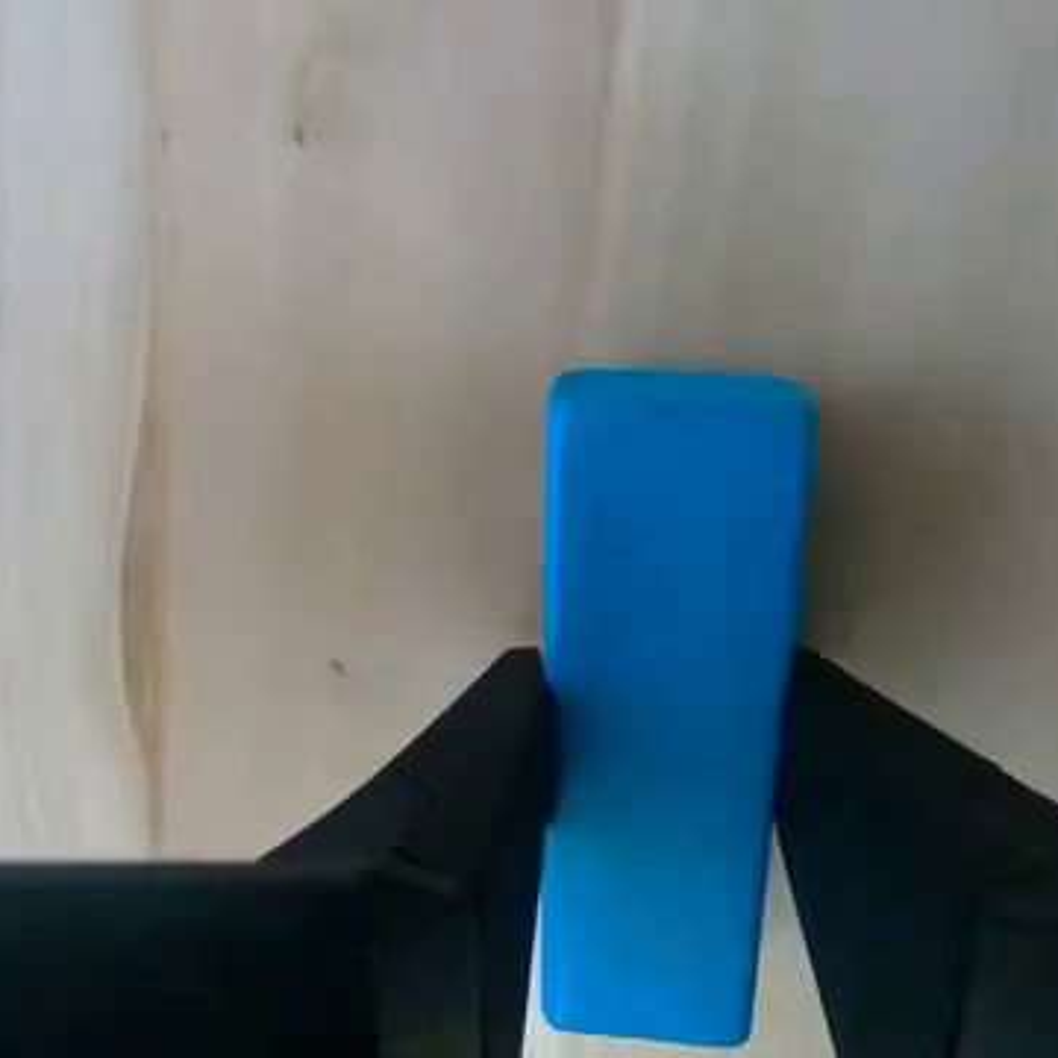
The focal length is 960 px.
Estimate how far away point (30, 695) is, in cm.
12.1
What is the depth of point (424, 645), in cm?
11.4
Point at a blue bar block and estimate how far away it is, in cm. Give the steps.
Pixel: (677, 486)
Edge pixels: (559, 703), (779, 712)
Size in the image = sqrt((779 - 559)**2 + (712 - 703)**2) = 220 px
Actual size ~ 2.1 cm
Depth = focal length * actual size / size in the image = 960 * 2.1 / 220 = 9.2 cm
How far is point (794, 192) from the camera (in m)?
0.094
